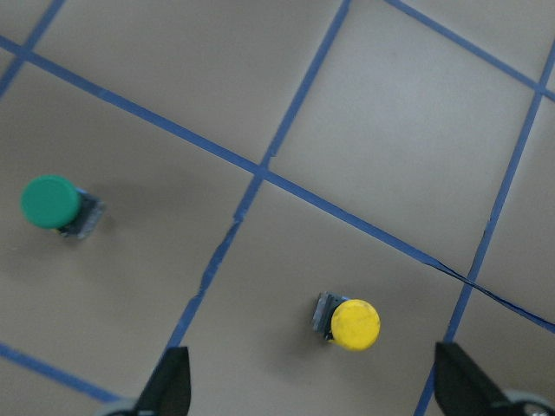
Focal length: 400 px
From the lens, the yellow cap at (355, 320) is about 30.3 cm away.
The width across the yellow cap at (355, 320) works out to 3.7 cm.
